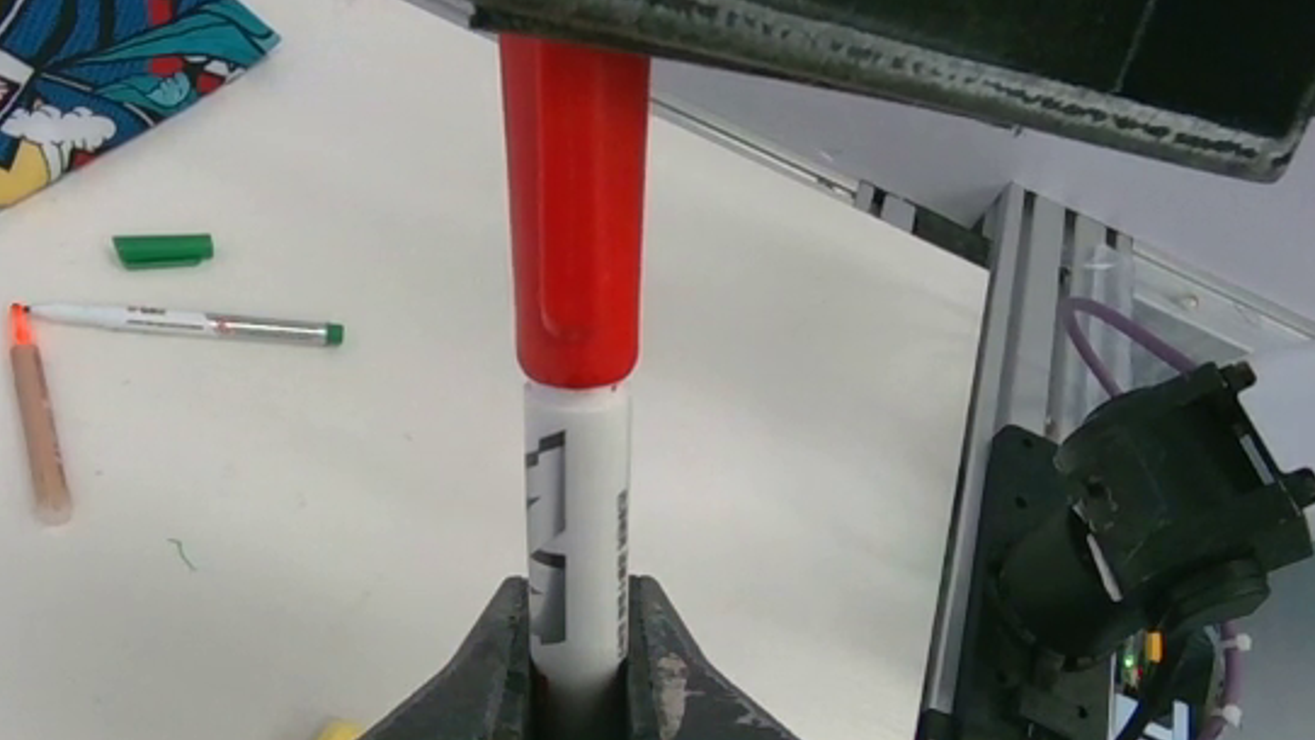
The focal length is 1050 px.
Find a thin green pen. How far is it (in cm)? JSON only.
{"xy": [188, 323], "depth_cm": 45.2}
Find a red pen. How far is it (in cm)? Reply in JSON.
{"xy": [581, 515], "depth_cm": 9.7}
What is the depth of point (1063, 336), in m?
0.61
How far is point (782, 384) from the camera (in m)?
0.54
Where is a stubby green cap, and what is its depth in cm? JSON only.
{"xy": [163, 251], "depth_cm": 46.7}
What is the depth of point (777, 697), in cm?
44.1
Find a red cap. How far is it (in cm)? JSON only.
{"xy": [573, 219], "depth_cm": 8.2}
